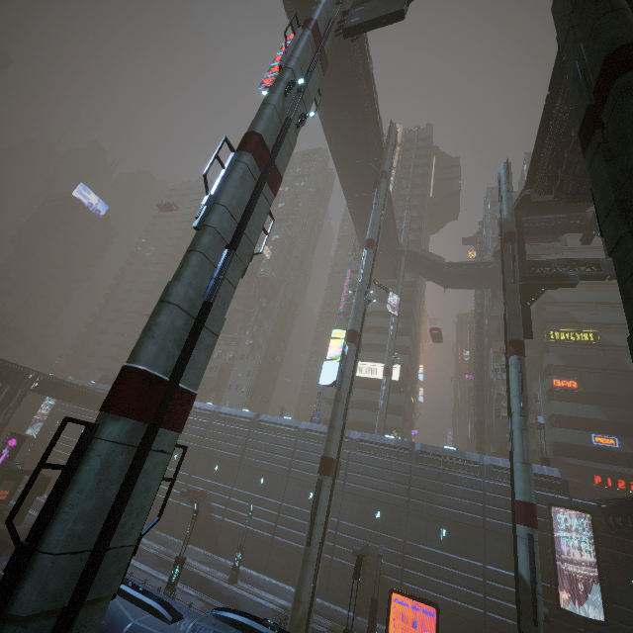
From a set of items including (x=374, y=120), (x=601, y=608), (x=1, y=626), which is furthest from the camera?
(x=374, y=120)

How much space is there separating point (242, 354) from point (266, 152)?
5209 centimetres

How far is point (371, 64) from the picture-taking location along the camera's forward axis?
30.5 m

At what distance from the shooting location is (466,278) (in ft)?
147

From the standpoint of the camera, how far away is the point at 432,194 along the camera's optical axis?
2628 inches

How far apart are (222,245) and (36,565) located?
26.7 ft

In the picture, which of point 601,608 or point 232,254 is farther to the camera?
point 601,608

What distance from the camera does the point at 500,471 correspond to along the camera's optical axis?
1079 inches

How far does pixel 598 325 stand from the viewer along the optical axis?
1537 inches

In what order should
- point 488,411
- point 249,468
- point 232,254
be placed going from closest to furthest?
point 232,254, point 249,468, point 488,411

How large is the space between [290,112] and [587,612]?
3605cm

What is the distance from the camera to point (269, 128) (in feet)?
39.2

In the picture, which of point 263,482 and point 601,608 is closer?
point 601,608

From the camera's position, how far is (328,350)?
24547mm

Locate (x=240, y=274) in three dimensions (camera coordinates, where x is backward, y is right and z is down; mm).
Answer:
(-10742, -2568, -1427)

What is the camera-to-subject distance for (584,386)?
36.2 m

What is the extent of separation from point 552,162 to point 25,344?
100640 mm

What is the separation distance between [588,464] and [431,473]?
18223 mm

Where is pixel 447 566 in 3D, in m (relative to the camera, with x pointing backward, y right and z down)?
(-25.20, 10.44, 19.89)

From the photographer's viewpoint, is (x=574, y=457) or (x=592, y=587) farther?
(x=574, y=457)

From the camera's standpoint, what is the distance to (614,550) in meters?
22.8

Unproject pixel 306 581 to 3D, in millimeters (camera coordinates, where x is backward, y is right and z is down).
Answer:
(-17156, -563, 14342)

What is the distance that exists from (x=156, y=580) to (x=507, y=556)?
26250 mm
